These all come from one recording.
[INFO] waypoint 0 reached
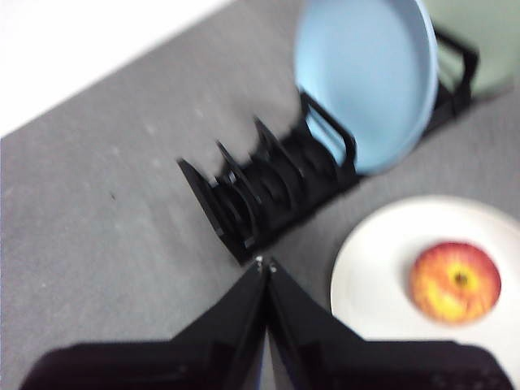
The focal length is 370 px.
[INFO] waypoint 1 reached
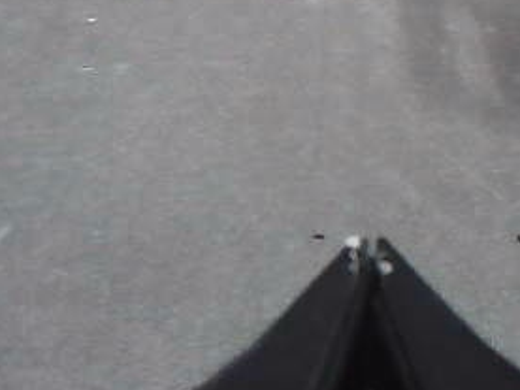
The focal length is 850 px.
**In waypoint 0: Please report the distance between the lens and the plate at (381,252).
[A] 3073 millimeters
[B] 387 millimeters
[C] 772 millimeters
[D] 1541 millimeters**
[B] 387 millimeters

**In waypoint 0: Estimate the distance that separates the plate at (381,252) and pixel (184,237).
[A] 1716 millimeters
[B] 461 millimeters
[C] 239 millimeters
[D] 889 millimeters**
[C] 239 millimeters

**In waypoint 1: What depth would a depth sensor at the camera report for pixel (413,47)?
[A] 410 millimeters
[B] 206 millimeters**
[A] 410 millimeters

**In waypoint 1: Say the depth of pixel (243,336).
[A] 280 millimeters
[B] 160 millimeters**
[A] 280 millimeters

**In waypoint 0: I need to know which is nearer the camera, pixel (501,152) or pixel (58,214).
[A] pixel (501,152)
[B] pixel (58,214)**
[A] pixel (501,152)

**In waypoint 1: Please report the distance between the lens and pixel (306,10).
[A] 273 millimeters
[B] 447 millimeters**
[B] 447 millimeters

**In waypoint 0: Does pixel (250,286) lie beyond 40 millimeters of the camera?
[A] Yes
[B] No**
[A] Yes

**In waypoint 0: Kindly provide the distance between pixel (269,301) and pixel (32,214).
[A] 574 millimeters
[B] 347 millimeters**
[A] 574 millimeters

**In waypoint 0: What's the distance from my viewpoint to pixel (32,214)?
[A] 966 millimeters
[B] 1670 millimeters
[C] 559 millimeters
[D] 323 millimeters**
[C] 559 millimeters

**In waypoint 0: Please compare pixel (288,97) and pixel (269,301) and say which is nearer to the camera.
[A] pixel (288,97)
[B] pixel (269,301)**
[B] pixel (269,301)

